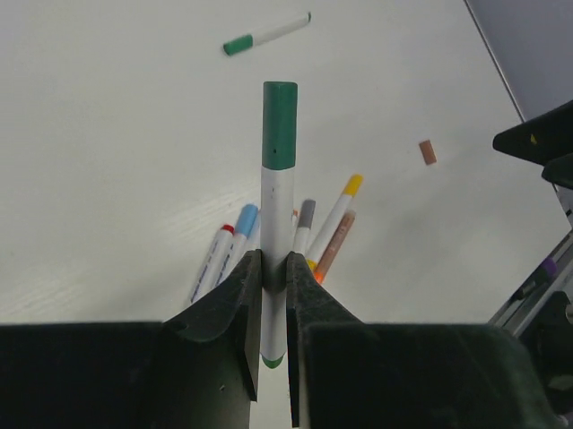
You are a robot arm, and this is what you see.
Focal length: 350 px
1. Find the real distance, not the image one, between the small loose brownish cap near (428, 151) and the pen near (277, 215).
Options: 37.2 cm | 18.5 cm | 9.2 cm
37.2 cm
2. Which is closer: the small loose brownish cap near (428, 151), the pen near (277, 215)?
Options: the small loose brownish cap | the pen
the pen
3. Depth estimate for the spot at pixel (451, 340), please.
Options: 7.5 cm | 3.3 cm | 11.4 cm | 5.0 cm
3.3 cm
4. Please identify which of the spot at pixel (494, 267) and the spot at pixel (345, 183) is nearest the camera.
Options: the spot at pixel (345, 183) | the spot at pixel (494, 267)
the spot at pixel (345, 183)
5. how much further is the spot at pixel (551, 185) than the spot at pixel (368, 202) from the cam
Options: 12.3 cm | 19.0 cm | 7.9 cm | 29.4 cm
19.0 cm
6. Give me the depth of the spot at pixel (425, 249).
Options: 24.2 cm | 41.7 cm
41.7 cm
